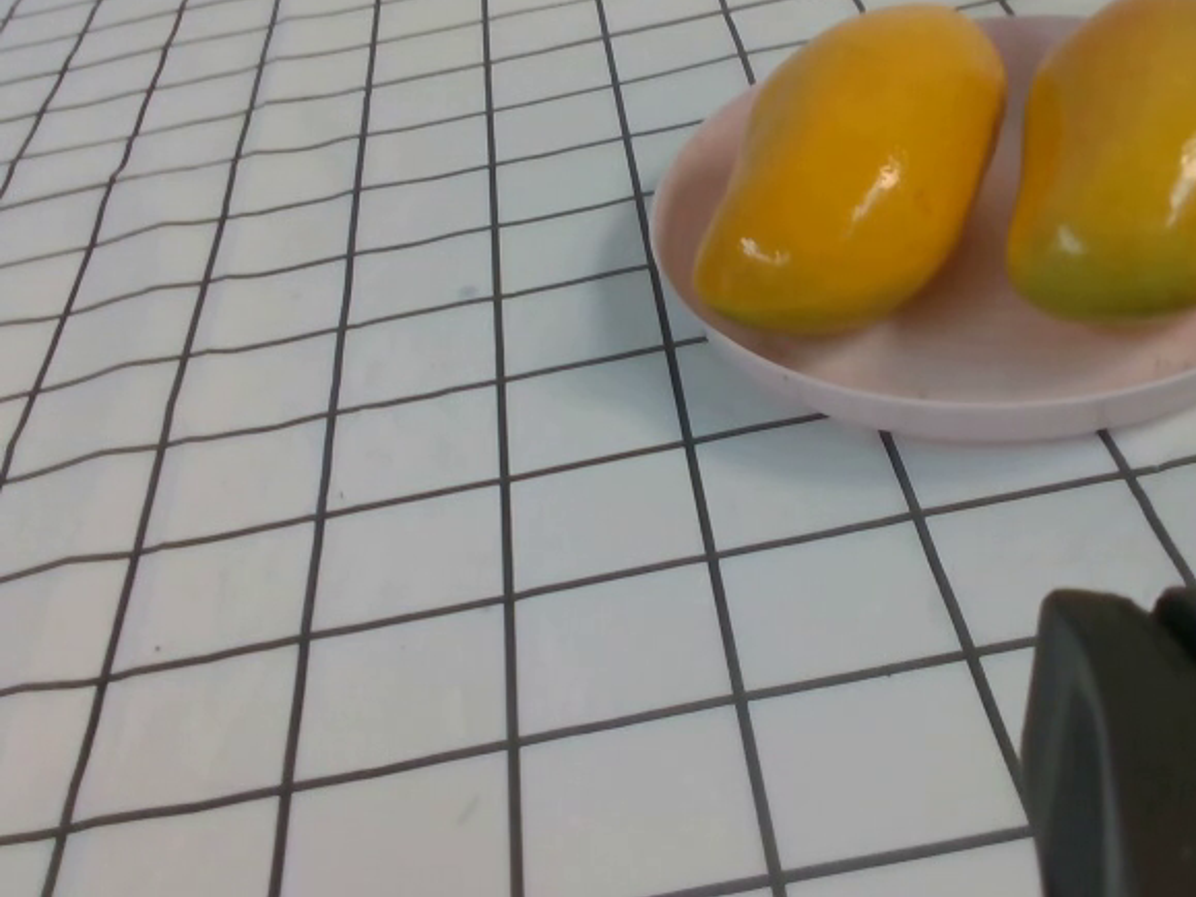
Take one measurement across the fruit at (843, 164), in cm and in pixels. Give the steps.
Actual span ≈ 6.0 cm
Edge pixels: (747, 129), (966, 210)
Span in pixels = √((966 - 747)² + (210 - 129)²) = 233 px
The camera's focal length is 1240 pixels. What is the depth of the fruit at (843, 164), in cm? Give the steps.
Depth = focal length × actual span / span in pixels = 1240 × 6.0 / 233 = 31.9 cm
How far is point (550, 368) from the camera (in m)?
0.345
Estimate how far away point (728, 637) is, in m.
0.269
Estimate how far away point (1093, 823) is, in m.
0.072
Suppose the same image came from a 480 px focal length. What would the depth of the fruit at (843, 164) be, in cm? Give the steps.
Depth = focal length × actual span / span in pixels = 480 × 6.0 / 233 = 12.4 cm
